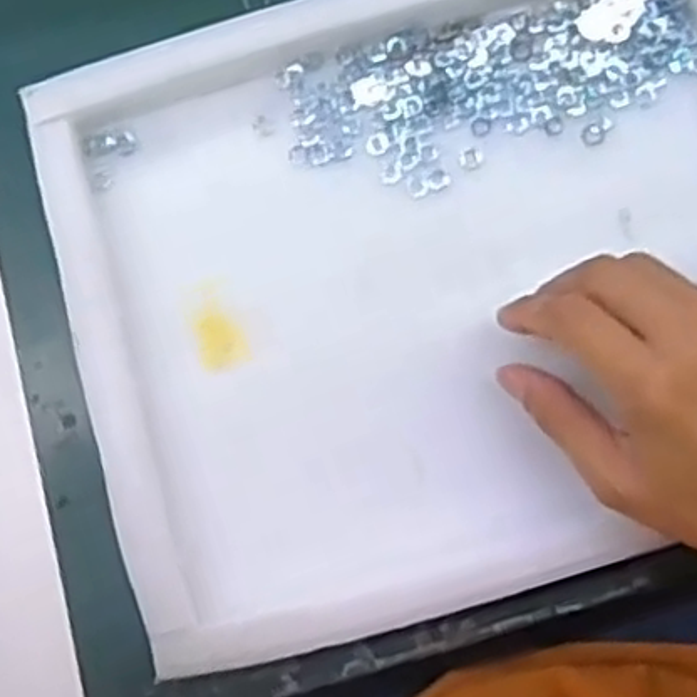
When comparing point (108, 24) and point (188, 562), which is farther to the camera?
point (108, 24)

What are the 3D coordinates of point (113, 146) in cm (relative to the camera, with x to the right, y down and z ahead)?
(-11.6, -10.0, 51.0)

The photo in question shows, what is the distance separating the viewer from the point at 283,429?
507 mm

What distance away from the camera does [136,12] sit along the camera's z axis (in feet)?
1.802

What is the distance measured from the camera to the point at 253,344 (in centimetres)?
51.0

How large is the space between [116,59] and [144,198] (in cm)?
7.1

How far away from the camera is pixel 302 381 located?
509 millimetres

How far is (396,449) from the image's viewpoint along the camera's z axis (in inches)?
19.93

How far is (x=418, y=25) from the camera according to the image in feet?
1.697

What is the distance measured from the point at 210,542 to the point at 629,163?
27.6 centimetres

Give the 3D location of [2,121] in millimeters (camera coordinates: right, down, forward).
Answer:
(-181, -119, 542)

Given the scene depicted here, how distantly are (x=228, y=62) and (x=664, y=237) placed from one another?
233 millimetres

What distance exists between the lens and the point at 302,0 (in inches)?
20.42

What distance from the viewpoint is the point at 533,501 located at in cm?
49.4

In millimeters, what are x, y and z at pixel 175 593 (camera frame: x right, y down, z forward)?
(-80, 112, 488)

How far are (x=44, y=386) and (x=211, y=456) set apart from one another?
0.100 m

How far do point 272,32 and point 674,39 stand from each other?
20.2 cm

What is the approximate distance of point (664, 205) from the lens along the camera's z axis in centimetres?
51.5

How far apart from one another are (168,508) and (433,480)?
12.6cm
